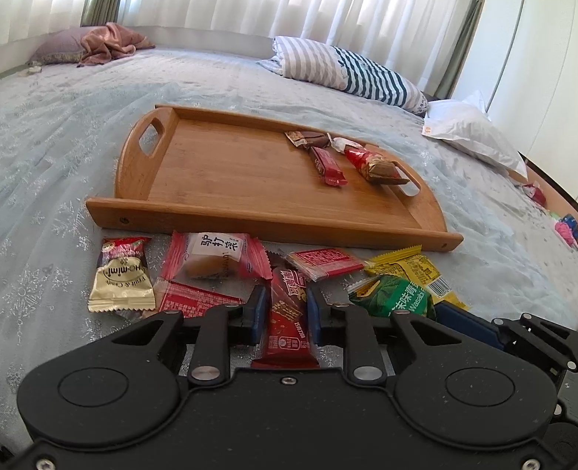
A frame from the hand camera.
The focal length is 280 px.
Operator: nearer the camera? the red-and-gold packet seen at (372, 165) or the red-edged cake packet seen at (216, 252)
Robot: red-edged cake packet
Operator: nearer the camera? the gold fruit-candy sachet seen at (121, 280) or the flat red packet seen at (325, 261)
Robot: gold fruit-candy sachet
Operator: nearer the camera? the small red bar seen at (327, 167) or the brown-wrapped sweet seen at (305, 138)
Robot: small red bar
